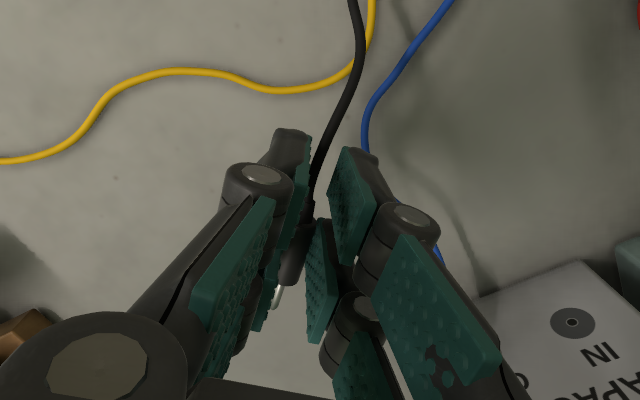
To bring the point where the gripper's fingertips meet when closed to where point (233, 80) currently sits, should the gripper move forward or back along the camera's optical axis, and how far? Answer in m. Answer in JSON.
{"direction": "forward", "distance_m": 0.066}

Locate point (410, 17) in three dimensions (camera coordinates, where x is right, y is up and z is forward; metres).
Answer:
(0.045, 0.091, 0.188)

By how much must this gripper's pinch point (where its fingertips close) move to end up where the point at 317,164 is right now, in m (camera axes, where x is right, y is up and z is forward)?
(0.003, 0.020, 0.007)

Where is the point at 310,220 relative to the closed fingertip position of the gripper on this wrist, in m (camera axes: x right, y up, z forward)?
(0.001, 0.000, 0.014)

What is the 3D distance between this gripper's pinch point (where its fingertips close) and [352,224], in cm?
3.2

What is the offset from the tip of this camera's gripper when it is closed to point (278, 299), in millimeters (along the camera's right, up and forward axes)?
(-13, -34, 31)

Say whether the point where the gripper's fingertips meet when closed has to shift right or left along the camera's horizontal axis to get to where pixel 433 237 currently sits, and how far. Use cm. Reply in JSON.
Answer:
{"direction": "right", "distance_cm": 3.0}

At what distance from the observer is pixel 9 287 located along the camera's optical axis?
253 mm

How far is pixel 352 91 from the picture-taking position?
136 mm

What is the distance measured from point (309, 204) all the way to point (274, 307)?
0.051 meters

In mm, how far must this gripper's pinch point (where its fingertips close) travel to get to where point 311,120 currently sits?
96

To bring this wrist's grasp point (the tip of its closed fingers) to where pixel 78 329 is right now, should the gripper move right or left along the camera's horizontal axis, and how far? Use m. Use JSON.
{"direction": "left", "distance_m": 0.020}

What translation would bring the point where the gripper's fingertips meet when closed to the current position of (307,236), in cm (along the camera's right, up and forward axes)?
(0.0, -0.6, 1.3)

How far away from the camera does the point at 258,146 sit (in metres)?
0.215

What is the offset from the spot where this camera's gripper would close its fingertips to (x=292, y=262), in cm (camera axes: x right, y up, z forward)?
(-0.6, -1.6, 1.7)

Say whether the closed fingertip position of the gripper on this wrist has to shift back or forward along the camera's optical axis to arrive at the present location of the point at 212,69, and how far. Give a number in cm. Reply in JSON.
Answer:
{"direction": "forward", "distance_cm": 6.5}

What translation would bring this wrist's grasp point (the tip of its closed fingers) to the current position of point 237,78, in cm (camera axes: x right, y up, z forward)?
(-3.8, 7.0, 6.6)

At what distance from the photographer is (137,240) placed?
0.240 m
